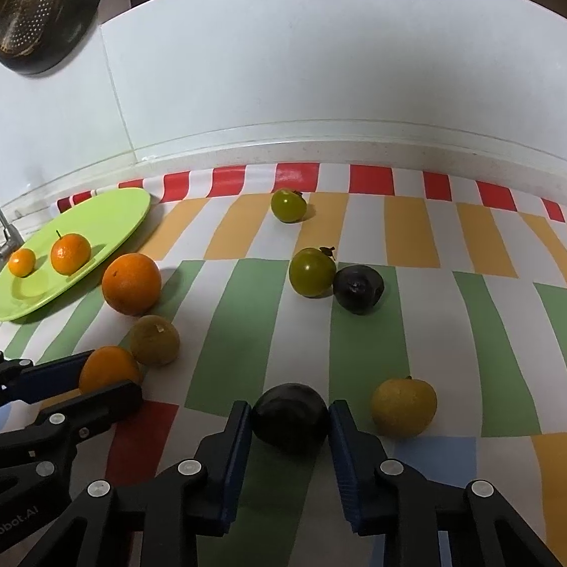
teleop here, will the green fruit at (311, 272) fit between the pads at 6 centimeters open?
Yep

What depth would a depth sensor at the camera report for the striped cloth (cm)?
Around 14.3 centimeters

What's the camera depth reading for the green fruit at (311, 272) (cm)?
Around 16.6 centimeters

